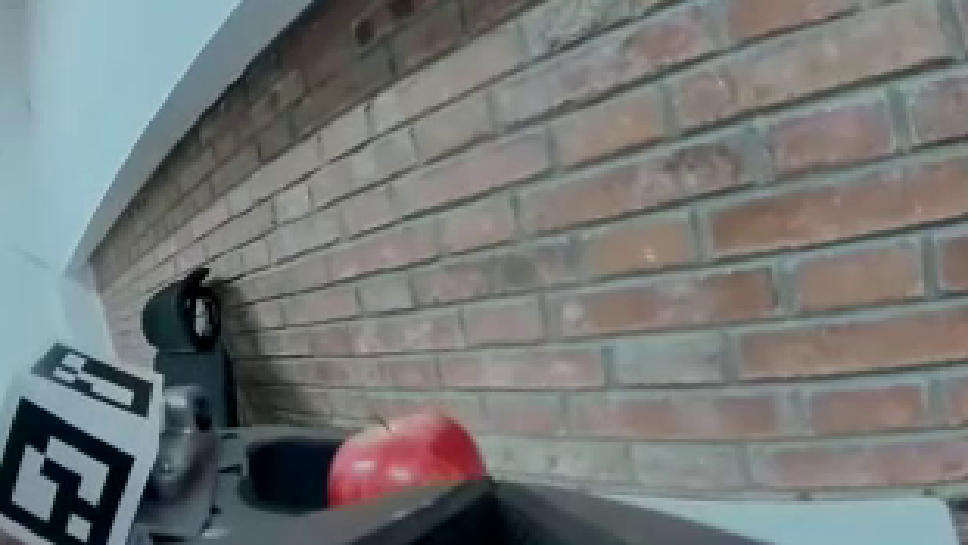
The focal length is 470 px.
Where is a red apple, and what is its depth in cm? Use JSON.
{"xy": [418, 453], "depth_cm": 21.1}
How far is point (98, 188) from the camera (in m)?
0.959
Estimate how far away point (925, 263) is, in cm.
30.4
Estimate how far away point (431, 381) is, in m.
0.619
